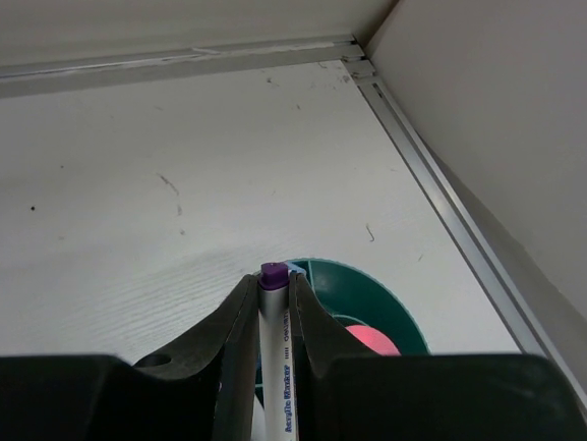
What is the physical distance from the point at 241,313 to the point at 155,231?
25.4cm

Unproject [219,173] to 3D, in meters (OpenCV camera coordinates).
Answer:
(-0.070, -0.044, 0.381)

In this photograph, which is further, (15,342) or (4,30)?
(4,30)

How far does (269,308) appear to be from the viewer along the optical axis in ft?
0.49

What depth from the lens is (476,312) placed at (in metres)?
0.40

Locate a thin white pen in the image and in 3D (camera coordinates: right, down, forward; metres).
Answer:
(275, 366), at (-0.007, 0.057, 0.157)

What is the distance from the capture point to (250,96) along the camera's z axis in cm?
43.9

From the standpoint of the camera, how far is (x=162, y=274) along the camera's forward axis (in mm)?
321

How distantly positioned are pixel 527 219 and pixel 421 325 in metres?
0.19

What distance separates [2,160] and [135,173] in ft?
0.34

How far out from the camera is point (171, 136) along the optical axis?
38.4 centimetres

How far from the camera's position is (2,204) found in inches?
12.12

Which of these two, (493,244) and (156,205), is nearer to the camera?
(156,205)

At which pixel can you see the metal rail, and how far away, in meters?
[451,219], 0.467 meters

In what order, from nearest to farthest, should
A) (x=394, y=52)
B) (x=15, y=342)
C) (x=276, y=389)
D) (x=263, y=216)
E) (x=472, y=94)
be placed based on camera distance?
(x=276, y=389)
(x=15, y=342)
(x=263, y=216)
(x=472, y=94)
(x=394, y=52)

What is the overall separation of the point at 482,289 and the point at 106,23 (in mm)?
462

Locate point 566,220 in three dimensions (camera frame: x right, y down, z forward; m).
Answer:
(0.280, 0.000, 0.411)

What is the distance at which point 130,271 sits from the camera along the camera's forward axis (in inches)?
12.36

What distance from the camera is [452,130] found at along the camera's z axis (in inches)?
19.46
